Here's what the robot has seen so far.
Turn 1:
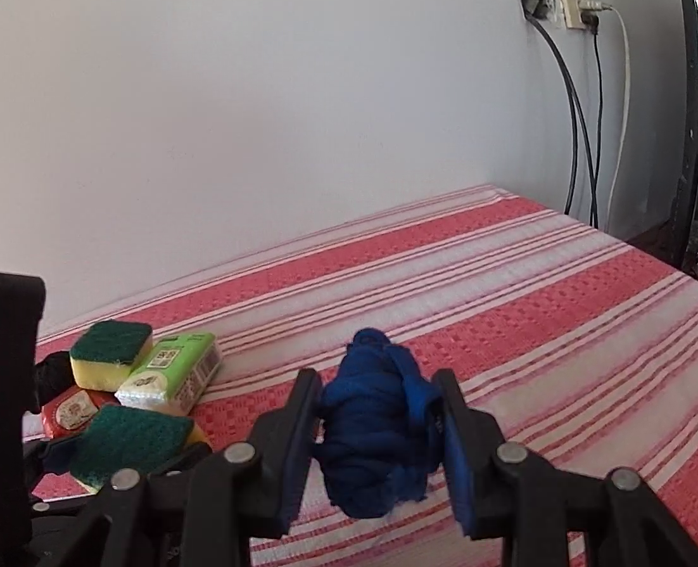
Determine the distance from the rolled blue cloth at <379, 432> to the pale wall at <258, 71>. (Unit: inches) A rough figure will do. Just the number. 15
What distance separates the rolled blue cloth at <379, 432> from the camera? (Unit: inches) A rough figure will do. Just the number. 4
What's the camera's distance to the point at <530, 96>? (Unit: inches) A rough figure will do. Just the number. 18
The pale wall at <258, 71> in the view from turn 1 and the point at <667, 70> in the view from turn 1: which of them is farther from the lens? point at <667, 70> in the view from turn 1
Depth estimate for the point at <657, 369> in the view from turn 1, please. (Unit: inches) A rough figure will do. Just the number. 7
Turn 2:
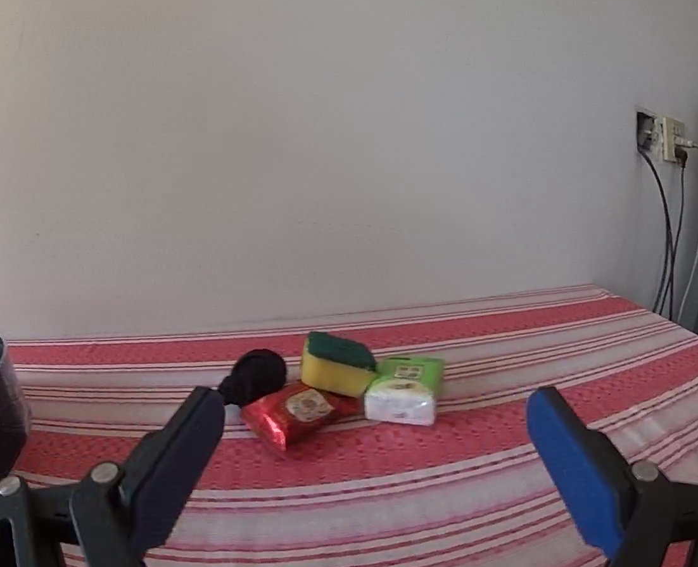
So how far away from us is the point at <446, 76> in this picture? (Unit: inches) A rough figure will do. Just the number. 16
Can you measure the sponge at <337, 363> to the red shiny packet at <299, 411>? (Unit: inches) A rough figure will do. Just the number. 2
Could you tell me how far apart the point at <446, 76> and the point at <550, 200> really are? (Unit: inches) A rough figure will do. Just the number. 9
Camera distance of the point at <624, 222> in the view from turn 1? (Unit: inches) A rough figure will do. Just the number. 26
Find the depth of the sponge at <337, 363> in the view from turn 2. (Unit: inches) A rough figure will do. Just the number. 11
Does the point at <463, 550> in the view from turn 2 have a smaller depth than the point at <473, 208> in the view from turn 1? yes
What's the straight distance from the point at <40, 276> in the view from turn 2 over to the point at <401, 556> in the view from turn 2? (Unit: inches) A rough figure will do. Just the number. 19
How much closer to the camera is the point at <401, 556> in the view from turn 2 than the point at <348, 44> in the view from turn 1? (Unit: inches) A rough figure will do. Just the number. 8
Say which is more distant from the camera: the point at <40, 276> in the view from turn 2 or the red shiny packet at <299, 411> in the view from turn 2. point at <40, 276> in the view from turn 2
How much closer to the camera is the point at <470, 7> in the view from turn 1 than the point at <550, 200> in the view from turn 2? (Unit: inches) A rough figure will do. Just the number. 5
